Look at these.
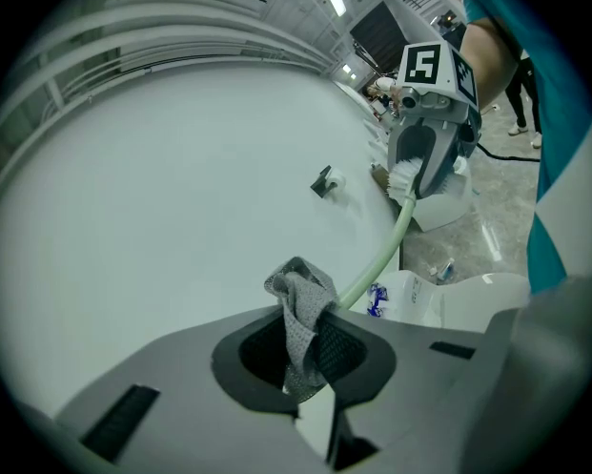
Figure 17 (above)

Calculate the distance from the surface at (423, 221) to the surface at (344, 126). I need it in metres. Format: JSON {"answer_m": 1.505}
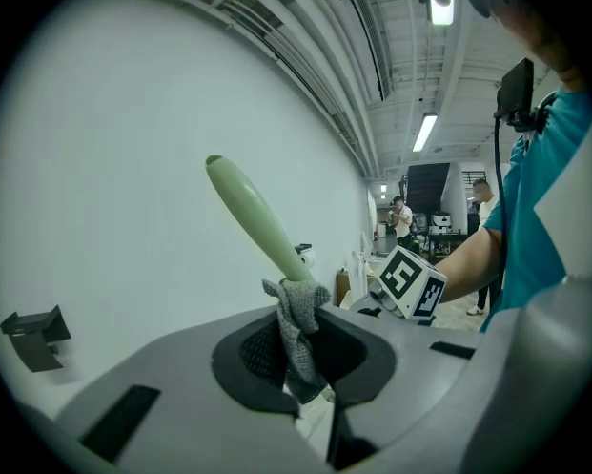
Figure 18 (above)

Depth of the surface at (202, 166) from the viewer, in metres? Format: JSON {"answer_m": 0.455}
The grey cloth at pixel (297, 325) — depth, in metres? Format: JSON {"answer_m": 0.090}
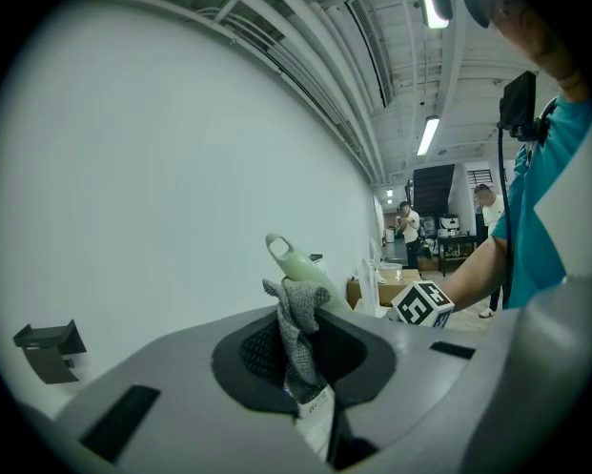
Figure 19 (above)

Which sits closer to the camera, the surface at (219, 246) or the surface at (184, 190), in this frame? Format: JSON {"answer": "surface at (184, 190)"}
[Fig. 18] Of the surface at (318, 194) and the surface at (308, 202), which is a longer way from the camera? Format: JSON {"answer": "surface at (318, 194)"}
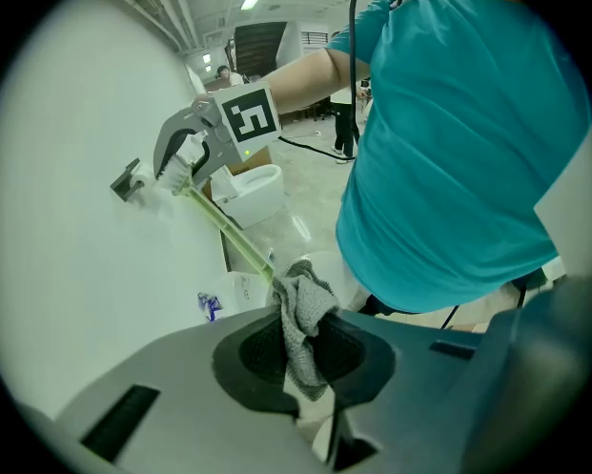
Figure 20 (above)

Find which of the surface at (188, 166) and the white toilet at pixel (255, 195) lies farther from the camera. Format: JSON {"answer": "white toilet at pixel (255, 195)"}
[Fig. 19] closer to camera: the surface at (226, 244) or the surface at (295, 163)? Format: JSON {"answer": "surface at (226, 244)"}
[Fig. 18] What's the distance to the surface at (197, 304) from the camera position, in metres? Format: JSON {"answer_m": 0.435}
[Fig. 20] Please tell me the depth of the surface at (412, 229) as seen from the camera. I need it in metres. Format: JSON {"answer_m": 0.177}
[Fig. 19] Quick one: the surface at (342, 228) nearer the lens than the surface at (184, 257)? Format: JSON {"answer": false}
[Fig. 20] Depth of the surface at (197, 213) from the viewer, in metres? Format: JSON {"answer_m": 1.091}
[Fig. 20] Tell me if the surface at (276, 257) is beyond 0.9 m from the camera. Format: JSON {"answer": true}
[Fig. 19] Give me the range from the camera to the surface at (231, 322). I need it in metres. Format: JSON {"answer_m": 0.074}
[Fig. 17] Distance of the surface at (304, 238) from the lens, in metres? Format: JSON {"answer_m": 0.658}
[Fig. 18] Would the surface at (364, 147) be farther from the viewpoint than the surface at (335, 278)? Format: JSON {"answer": true}
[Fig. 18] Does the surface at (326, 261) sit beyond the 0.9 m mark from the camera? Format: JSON {"answer": true}
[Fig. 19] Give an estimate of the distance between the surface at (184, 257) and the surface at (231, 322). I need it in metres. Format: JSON {"answer_m": 0.457}
